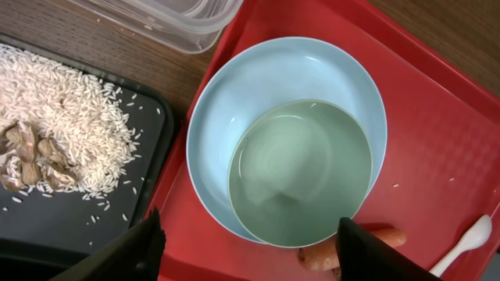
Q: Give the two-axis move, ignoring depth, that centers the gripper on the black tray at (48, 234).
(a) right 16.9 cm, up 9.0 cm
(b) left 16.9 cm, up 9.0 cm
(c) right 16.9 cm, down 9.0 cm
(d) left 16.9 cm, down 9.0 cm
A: (d) left 16.9 cm, down 9.0 cm
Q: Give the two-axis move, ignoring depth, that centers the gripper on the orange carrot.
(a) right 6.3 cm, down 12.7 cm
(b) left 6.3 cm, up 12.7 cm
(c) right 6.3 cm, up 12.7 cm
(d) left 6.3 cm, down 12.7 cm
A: (a) right 6.3 cm, down 12.7 cm
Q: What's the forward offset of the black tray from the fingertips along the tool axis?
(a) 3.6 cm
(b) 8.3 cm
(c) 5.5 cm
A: (b) 8.3 cm
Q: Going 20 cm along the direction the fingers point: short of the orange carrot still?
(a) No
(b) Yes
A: (a) No
